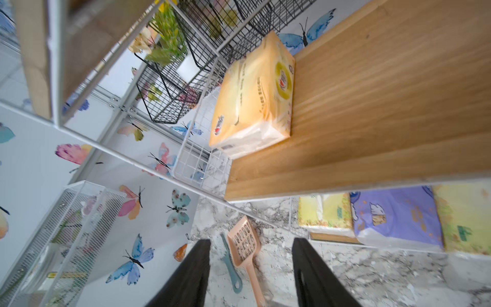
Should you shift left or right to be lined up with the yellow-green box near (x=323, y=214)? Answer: I'd say right.
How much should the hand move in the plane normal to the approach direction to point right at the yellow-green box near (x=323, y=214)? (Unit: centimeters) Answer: It's 13.4 centimeters to the right and 14.0 centimeters down in the gripper's frame.
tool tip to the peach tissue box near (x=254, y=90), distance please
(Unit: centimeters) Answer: Around 14.2 centimeters, I'd say.
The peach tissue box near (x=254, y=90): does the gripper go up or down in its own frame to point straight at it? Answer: To aim directly at the peach tissue box near (x=254, y=90), the end effector must shift, in its own frame, up.
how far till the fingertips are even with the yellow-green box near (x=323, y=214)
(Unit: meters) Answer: It's 0.166 meters.
